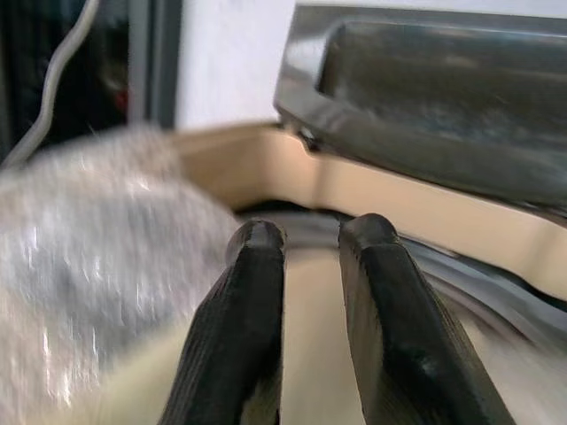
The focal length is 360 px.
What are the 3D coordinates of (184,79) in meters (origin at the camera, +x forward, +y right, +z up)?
(0.770, -0.209, 0.274)

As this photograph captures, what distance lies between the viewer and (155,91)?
759mm

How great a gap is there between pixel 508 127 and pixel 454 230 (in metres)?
0.121

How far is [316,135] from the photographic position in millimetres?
465

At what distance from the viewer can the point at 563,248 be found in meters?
0.351

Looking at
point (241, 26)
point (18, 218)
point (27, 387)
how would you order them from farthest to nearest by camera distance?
point (241, 26) → point (18, 218) → point (27, 387)

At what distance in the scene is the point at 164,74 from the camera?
2.459 ft

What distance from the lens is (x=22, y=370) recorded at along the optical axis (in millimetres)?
152

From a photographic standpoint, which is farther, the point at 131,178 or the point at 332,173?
the point at 332,173

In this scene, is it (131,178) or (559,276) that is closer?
(131,178)

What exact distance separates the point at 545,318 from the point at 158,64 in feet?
2.493

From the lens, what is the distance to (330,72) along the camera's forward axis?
1.474 feet

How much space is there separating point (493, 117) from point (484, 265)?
0.527 ft

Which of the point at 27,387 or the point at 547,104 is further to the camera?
the point at 547,104

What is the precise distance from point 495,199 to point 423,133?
105 millimetres

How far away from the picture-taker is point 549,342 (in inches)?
13.55

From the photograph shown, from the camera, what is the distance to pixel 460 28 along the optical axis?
370 millimetres

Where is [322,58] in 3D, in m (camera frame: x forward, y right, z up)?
(0.449, 0.050, 0.185)

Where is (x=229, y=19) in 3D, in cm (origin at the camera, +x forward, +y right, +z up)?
(66.9, -9.9, 34.9)

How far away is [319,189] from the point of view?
0.478 m

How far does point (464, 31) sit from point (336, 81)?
0.482 feet

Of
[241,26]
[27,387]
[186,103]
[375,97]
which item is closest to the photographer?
[27,387]

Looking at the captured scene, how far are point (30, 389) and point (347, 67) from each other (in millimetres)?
422
